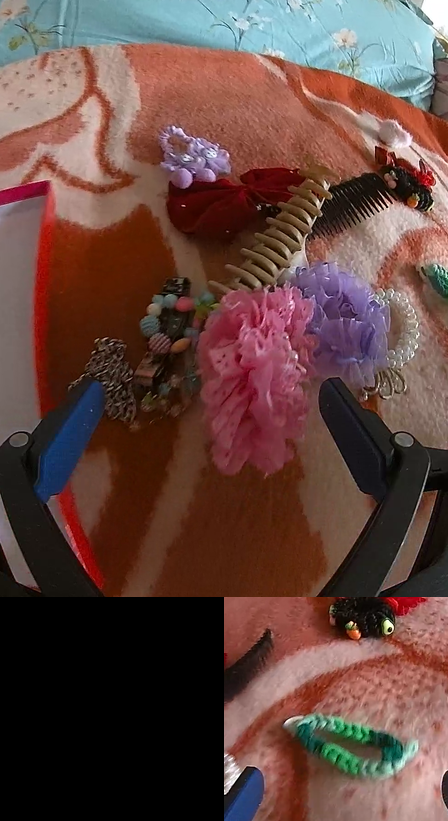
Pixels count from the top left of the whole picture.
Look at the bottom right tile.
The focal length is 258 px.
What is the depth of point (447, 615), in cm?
24.3
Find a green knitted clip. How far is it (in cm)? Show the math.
Pixel: (351, 742)
Edges: (340, 771), (355, 722)
Apparent size = √((355 − 340)² + (771 − 722)²) = 51 px
Physical size ≈ 3.5 cm
Depth = focal length × physical size ÷ apparent size = 258 × 3.5 ÷ 51 = 17.7 cm
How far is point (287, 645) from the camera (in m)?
0.256
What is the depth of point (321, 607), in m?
0.285
